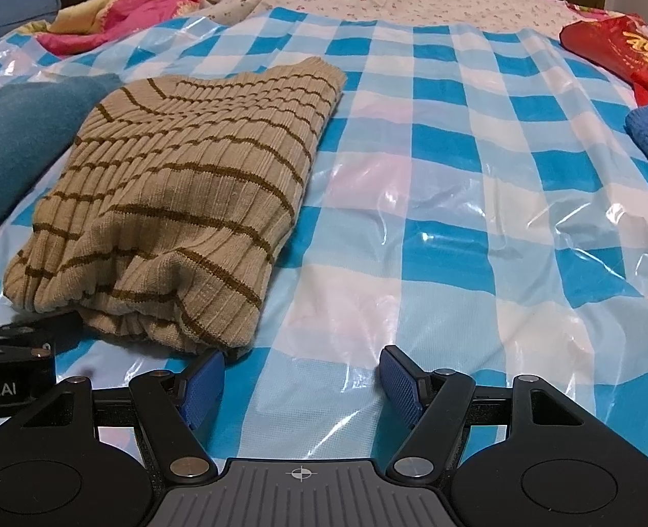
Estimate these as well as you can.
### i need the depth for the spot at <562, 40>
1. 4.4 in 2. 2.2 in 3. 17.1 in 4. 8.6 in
3

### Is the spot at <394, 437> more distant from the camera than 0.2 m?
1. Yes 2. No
2

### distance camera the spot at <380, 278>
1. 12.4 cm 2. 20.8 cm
2

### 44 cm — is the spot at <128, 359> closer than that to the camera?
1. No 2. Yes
2

